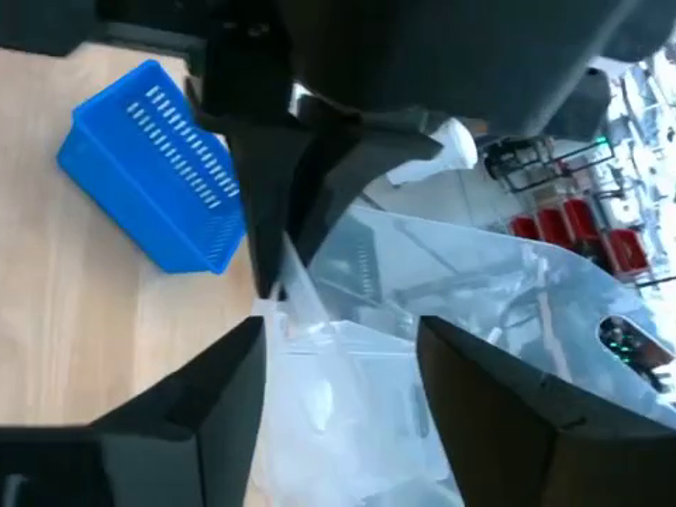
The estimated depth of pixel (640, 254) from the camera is 456.2 centimetres.
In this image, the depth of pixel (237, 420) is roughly 7.5 centimetres.
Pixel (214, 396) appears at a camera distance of 6.4 centimetres.
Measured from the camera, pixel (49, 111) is 32.0 centimetres away.
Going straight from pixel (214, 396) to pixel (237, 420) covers 1.3 centimetres.
